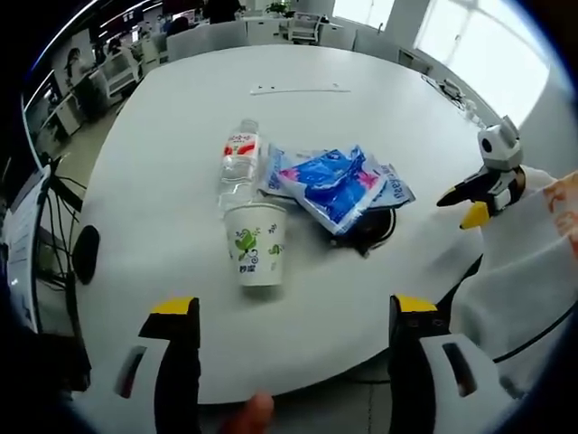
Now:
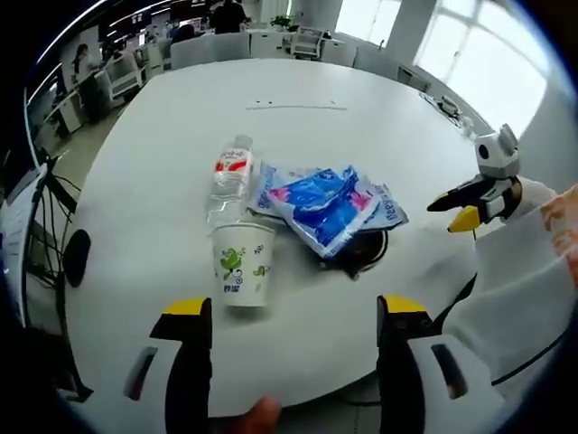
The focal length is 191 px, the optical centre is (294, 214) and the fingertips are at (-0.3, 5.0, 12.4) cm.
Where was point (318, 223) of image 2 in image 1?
[329, 201]
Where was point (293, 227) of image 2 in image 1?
[305, 206]
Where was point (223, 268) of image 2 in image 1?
[238, 249]
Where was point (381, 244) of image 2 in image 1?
[389, 222]
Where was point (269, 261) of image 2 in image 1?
[283, 240]
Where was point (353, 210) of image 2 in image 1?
[361, 188]
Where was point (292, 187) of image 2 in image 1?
[300, 168]
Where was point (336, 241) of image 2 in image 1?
[347, 218]
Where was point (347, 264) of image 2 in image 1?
[357, 242]
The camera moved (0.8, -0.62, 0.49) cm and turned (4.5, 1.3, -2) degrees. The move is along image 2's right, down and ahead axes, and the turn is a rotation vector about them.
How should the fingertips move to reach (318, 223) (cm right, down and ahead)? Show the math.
In image 1: (329, 201)
Lens distortion: small
Corrected for the turn = (329, 201) rotated by (-4.5, -1.3, 2) degrees = (325, 217)
Disparity in x = 325 - 318 = 7 px, too small to triangulate
Depth ≈ 21.1 cm
Right of the camera = (x - centre x) * depth / focal length = (318 - 294) * 21.1 / 191 = 2.7 cm
Down from the camera = (y - centre y) * depth / focal length = (223 - 214) * 21.1 / 191 = 1.0 cm
From the fingertips = (right, down, depth) - fingertips = (2.7, 1.0, 21.1) - (-0.3, 5.0, 12.4) = (3.0, -4.0, 8.7) cm
Between the fingers? no
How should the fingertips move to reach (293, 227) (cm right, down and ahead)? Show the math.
In image 1: (305, 206)
Lens distortion: small
Corrected for the turn = (305, 206) rotated by (-4.5, -1.3, 2) degrees = (301, 221)
Disparity in x = 301 - 293 = 8 px, too small to triangulate
Depth ≈ 19.7 cm
Right of the camera = (x - centre x) * depth / focal length = (293 - 294) * 19.7 / 191 = -0.1 cm
Down from the camera = (y - centre y) * depth / focal length = (227 - 214) * 19.7 / 191 = 1.3 cm
From the fingertips = (right, down, depth) - fingertips = (-0.1, 1.3, 19.7) - (-0.3, 5.0, 12.4) = (0.2, -3.7, 7.3) cm
Between the fingers? no
